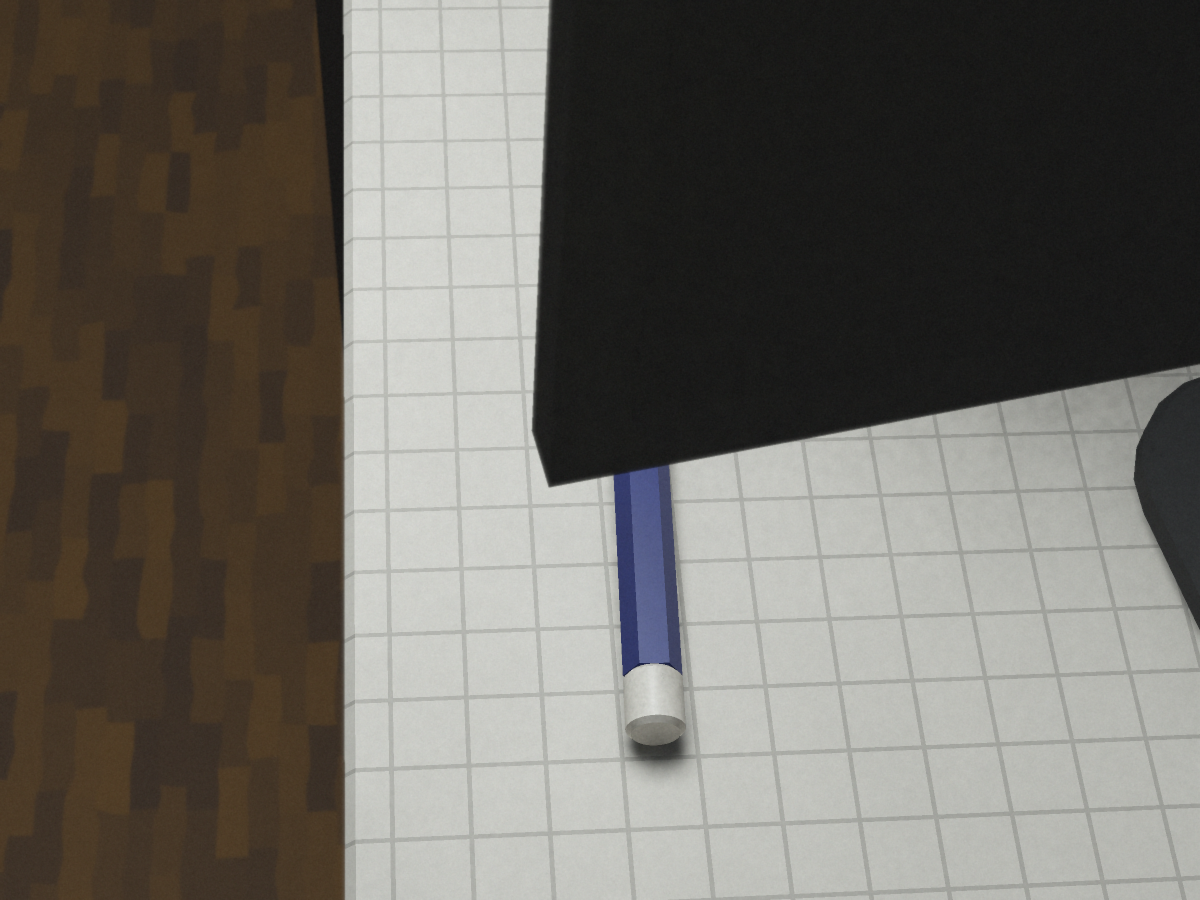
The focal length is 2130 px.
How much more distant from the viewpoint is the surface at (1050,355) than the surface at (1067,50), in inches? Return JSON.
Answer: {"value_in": 1.7}
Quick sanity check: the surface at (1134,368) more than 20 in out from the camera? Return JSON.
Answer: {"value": false}
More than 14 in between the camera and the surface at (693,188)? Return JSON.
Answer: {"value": false}
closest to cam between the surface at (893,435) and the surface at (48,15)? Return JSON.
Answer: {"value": "surface at (893,435)"}
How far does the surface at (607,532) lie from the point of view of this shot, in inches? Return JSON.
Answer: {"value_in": 16.3}
